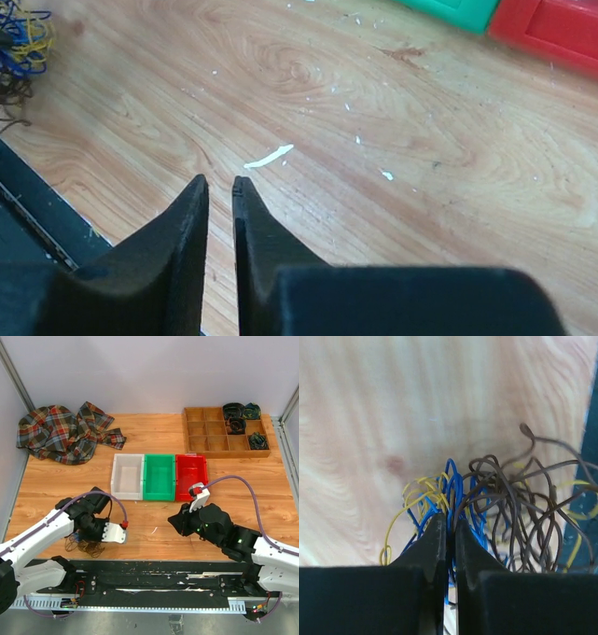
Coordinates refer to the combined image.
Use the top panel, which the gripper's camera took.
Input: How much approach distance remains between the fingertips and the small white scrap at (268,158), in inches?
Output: 3.5 in
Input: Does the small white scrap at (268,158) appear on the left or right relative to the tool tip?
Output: right
